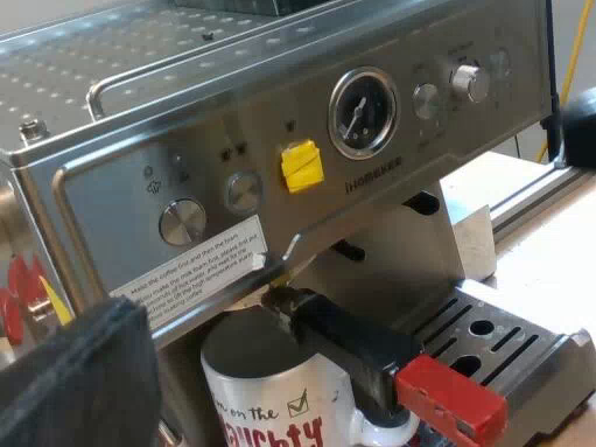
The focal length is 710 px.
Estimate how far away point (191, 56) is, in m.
0.30
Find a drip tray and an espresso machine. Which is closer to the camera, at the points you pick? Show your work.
Drip tray: pixel (545, 371), depth: about 49.0 cm
Espresso machine: pixel (250, 126), depth: about 30.0 cm
Compare the depths: 30.0 < 49.0
Closer to the camera: espresso machine
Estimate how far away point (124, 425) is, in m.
0.11
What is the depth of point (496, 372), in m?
0.49
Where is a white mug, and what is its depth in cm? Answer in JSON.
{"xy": [278, 395], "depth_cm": 38.6}
